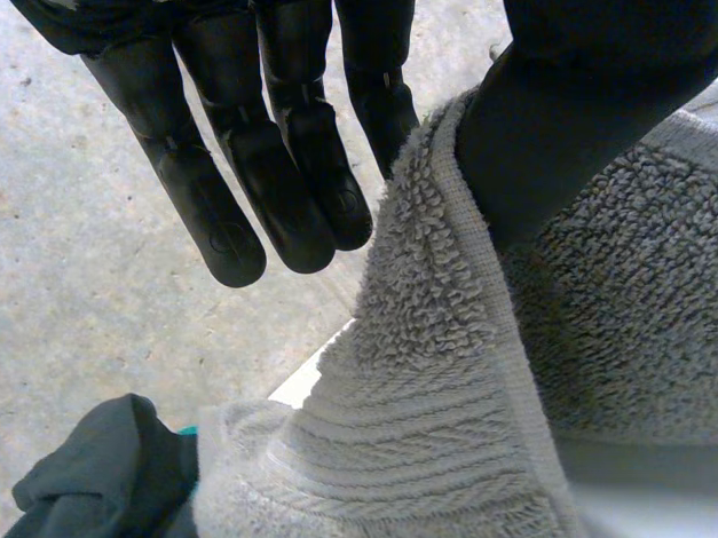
- farther from lens, the dark cloth near column 93, row 474 or the spot at pixel column 270, row 330: spot at pixel column 270, row 330
- the spot at pixel column 142, row 309 distance from viewpoint (cm): 57
- the spot at pixel column 37, row 239 z distance from camera (cm): 53
- dist the dark cloth near column 93, row 474 to the spot at pixel column 24, row 443 (cm): 40
- estimated depth of the spot at pixel column 24, row 443 (cm): 53
- the spot at pixel column 205, row 289 range from camera (cm): 60
